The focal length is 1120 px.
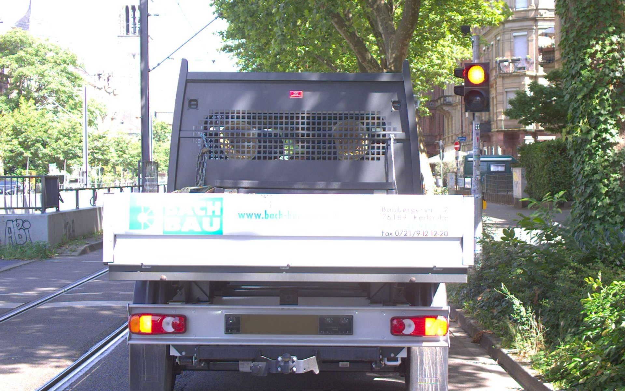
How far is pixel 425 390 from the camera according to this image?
22.9 ft

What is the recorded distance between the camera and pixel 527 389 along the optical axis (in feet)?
26.6

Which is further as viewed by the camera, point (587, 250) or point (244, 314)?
point (587, 250)

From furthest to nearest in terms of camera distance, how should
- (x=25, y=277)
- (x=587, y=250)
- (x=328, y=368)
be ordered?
(x=25, y=277)
(x=587, y=250)
(x=328, y=368)

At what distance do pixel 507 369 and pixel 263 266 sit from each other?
10.8 feet

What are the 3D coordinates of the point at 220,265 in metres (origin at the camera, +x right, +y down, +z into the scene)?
(-0.50, 0.41, 6.25)

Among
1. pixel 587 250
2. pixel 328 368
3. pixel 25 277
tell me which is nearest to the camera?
pixel 328 368

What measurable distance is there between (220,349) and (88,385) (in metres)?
1.82

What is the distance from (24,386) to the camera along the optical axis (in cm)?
794

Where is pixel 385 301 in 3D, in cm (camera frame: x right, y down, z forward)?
(47, 68, 689)

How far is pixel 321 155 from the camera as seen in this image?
28.3 ft

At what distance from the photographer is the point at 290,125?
8654 mm

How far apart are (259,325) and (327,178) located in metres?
2.23

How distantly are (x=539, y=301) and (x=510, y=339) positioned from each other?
629mm

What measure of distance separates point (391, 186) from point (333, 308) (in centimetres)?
155

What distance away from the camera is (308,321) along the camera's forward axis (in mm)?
6656

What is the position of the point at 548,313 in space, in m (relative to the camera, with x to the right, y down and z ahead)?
(2.09, 1.06, 9.81)

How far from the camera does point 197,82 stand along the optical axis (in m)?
8.64

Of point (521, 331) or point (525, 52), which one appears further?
point (525, 52)

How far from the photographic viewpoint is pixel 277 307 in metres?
7.34

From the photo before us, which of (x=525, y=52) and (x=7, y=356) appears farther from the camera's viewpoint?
(x=525, y=52)

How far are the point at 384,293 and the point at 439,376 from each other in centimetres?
68

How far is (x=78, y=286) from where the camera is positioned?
15.4 meters
